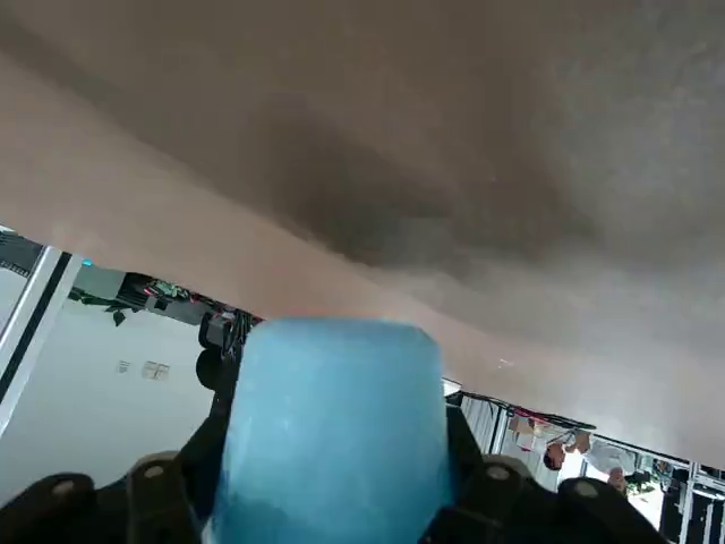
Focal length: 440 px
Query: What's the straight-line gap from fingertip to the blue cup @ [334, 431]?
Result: The gap is 6.0 cm.
